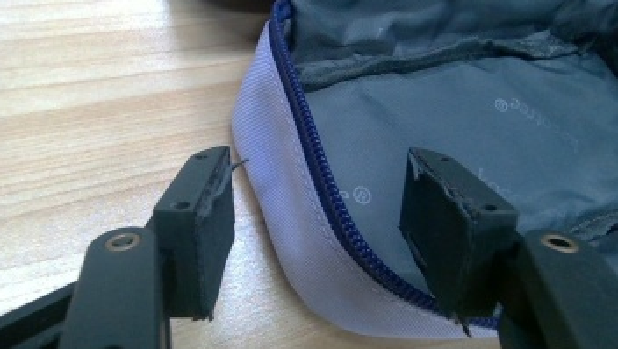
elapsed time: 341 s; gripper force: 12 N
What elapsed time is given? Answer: 341 s
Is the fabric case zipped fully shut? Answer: No, it is open and its lining is showing.
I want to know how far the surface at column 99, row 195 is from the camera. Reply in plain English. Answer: Looking through the camera, the surface at column 99, row 195 is about 11.8 centimetres away.
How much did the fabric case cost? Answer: I can't tell from the photo.
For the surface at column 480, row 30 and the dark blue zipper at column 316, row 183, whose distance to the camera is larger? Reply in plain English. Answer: Ranking the surface at column 480, row 30 and the dark blue zipper at column 316, row 183 by depth, the farther comes out as the surface at column 480, row 30.
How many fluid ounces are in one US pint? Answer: There are 16 US fluid ounces in one US pint.
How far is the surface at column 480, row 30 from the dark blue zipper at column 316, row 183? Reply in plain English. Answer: The distance from the surface at column 480, row 30 to the dark blue zipper at column 316, row 183 is 14.6 centimetres.
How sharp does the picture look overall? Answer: The picture is a little soft and grainy, but the main shapes are easy to make out.
